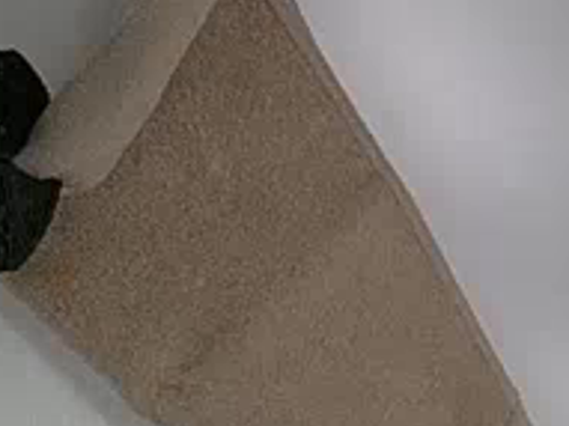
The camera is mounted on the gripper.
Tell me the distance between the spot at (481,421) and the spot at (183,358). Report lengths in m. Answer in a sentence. The direct distance between the spot at (481,421) and the spot at (183,358) works out to 0.215 meters.
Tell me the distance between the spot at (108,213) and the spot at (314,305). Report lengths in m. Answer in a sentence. In the real scene, the spot at (108,213) and the spot at (314,305) are separated by 0.117 meters, point to point.
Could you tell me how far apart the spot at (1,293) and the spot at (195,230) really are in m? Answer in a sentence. Between the spot at (1,293) and the spot at (195,230), the distance is 0.086 meters.
